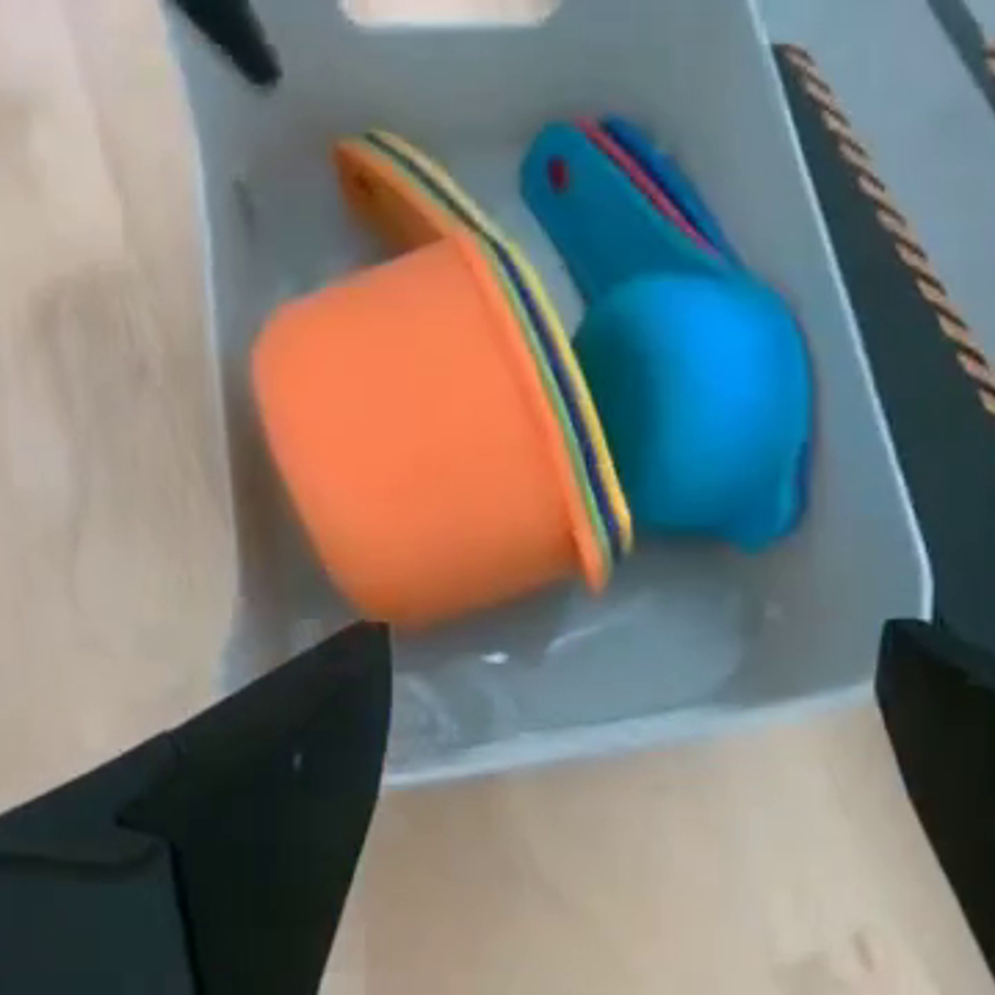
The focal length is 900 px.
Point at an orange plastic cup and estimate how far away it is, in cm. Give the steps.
Location: (404, 402)
Opposite edges: (356, 273), (474, 610)
Size in pixels = √((474 − 356)² + (610 − 273)²) = 357 px
Actual size ≈ 7.8 cm
Distance = focal length × actual size ÷ size in pixels = 900 × 7.8 ÷ 357 = 19.7 cm
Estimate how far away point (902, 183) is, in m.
1.368
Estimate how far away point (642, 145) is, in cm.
26.3
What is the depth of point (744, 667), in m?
0.248
